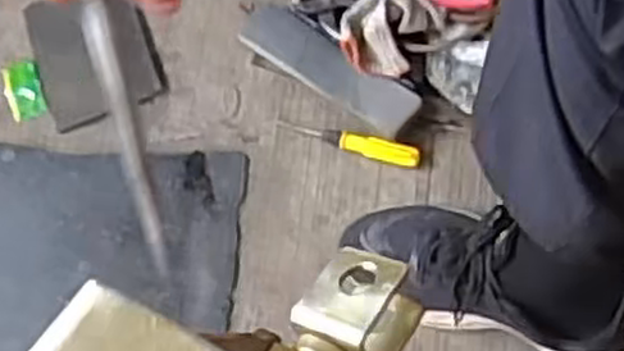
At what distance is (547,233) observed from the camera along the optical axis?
2.089ft

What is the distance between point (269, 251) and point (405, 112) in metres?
0.174

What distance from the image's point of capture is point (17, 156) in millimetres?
885

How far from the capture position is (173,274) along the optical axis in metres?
0.825

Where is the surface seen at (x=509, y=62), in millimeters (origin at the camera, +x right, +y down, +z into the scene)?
(118, -67, 577)

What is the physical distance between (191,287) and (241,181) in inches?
4.32

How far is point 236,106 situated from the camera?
90.0 cm

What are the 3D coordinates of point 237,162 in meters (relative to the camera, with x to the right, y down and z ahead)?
(-0.069, -0.012, 0.870)

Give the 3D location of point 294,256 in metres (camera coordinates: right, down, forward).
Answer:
(-0.016, 0.072, 0.831)

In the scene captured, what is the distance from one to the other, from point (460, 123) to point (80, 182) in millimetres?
352

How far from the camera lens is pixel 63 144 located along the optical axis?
89.7 cm

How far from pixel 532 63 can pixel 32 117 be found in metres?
0.528

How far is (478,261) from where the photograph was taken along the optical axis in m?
0.695

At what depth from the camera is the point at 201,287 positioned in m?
0.819

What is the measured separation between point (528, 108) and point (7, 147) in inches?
20.66

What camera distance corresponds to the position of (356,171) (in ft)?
2.829

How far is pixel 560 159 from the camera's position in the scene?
0.578 meters

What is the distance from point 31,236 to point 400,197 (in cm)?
33.8
